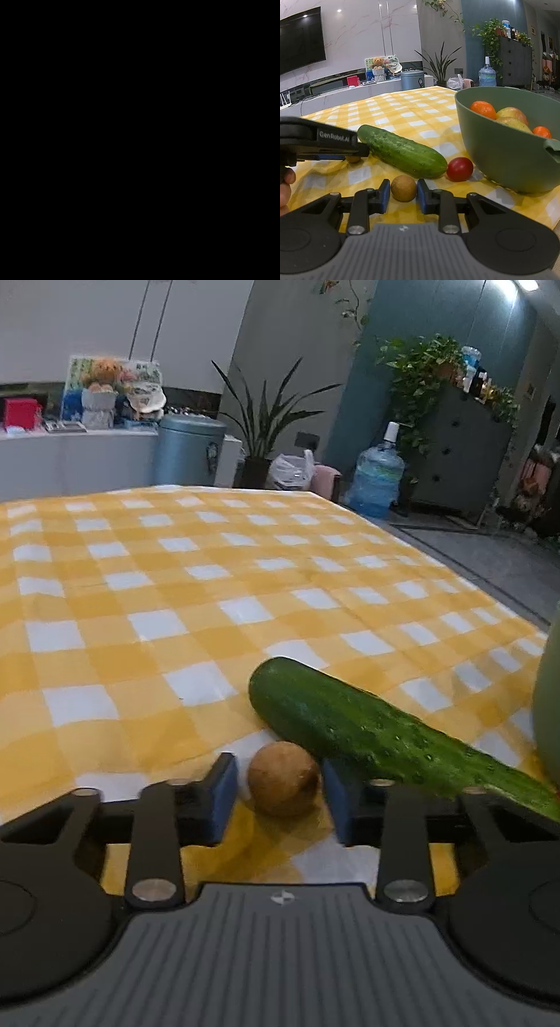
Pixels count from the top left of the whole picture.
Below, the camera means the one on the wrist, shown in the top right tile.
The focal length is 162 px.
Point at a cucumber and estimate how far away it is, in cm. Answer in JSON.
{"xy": [402, 151], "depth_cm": 17.6}
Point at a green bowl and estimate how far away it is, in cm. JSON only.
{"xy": [503, 155], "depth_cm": 11.5}
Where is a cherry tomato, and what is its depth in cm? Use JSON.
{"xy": [459, 169], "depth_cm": 15.8}
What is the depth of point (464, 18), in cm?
174.1
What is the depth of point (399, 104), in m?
0.45
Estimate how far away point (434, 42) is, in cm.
183.5
